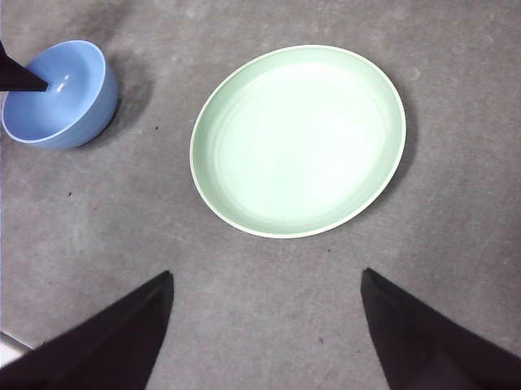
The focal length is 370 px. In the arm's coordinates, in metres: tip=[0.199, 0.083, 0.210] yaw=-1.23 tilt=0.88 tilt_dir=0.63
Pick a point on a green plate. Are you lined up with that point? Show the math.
Green plate: pixel (297, 142)
Going straight down, the gripper lands at: (345, 336)
Error right in the image ≈ -0.029 m
Error up in the image ≈ 0.174 m
Image right, in the arm's axes = (cos(yaw), sin(yaw)) = (cos(-1.23), sin(-1.23)) = (0.334, -0.942)
Image up, in the arm's axes = (-sin(yaw), cos(yaw)) = (0.942, 0.334)
Move = error right × image right + error up × image up = -0.029 × (0.334, -0.942) + 0.174 × (0.942, 0.334) = (0.154, 0.085) m
Target = tip + move = (0.199, 0.083) + (0.154, 0.085) = (0.353, 0.168) m
Distance to move = √(0.154² + 0.085²) = 0.176 m
Lined up (within 0.02 m)? 0.176 ≥ 0.02, so no
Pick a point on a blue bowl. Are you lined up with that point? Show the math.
Blue bowl: pixel (62, 117)
Going straight down, the gripper lands at: (345, 336)
Error right in the image ≈ -0.313 m
Error up in the image ≈ 0.250 m
Image right, in the arm's axes = (cos(yaw), sin(yaw)) = (cos(-1.23), sin(-1.23)) = (0.334, -0.942)
Image up, in the arm's axes = (-sin(yaw), cos(yaw)) = (0.942, 0.334)
Move = error right × image right + error up × image up = -0.313 × (0.334, -0.942) + 0.250 × (0.942, 0.334) = (0.131, 0.378) m
Target = tip + move = (0.199, 0.083) + (0.131, 0.378) = (0.330, 0.461) m
Distance to move = √(0.131² + 0.378²) = 0.400 m
Lined up (within 0.02 m)? 0.400 ≥ 0.02, so no
